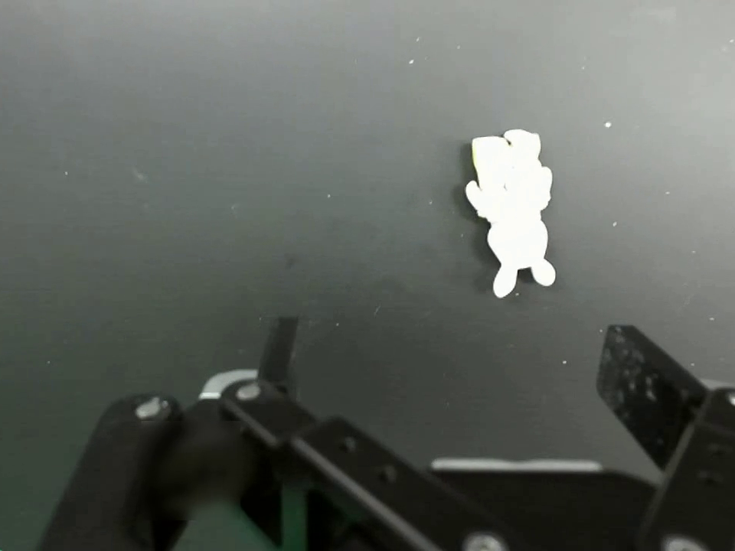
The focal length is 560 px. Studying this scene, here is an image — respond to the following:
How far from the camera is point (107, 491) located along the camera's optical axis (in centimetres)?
8.5

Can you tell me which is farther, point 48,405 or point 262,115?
point 48,405

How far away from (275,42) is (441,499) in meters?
0.328

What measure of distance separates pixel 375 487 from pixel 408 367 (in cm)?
31.0

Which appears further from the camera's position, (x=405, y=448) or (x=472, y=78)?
(x=405, y=448)

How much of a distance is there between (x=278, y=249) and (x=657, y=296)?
0.804 ft

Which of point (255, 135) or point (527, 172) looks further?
point (255, 135)

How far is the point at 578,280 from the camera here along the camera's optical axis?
0.362m

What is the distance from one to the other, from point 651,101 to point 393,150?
0.498 ft

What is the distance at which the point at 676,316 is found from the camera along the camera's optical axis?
0.362m

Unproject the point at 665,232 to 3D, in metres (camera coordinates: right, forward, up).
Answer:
(0.182, 0.350, 0.026)

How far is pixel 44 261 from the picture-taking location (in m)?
0.399

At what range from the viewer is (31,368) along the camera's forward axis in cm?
42.2

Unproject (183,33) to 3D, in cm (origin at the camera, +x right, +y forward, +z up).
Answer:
(-11.6, 35.1, 15.3)

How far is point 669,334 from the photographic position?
1.199 feet

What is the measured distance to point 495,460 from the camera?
0.399m

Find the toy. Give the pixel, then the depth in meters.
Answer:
(515,211), 0.330 meters

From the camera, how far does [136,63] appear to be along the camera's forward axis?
35.8 centimetres
